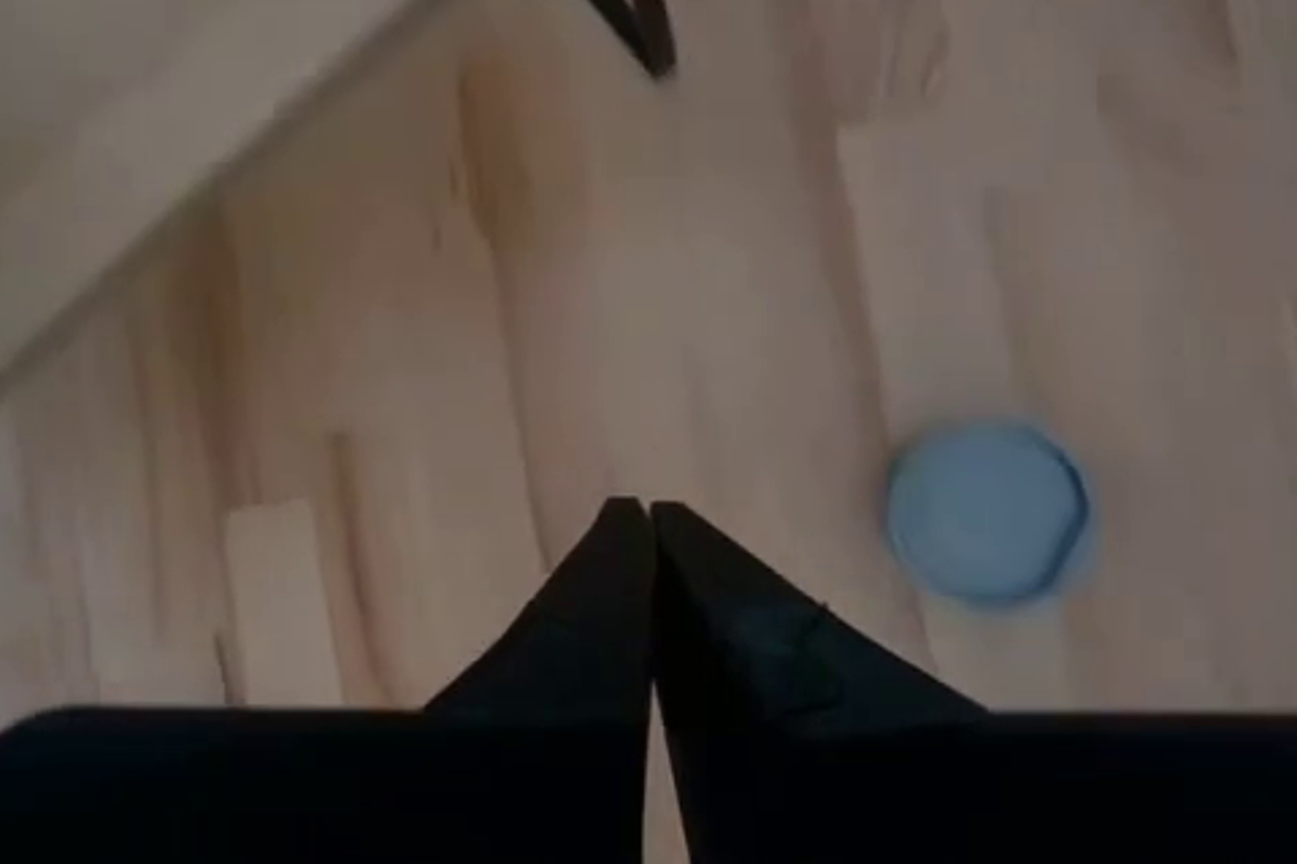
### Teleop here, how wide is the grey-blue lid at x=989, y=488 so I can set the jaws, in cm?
6.4 cm

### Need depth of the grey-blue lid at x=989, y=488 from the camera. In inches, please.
11.5 in

